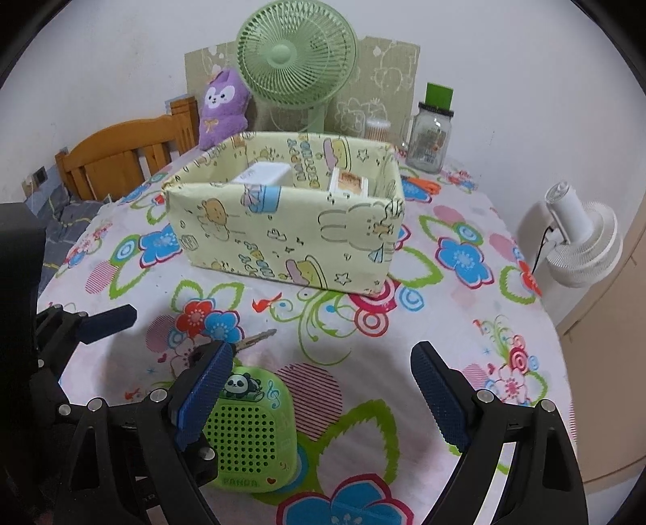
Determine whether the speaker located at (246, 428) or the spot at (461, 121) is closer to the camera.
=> speaker located at (246, 428)
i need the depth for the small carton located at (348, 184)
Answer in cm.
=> 25.9
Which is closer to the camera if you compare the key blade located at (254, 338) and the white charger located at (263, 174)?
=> key blade
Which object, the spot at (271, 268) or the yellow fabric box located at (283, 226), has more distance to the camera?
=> spot at (271, 268)
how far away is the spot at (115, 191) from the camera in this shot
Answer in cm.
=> 70.6
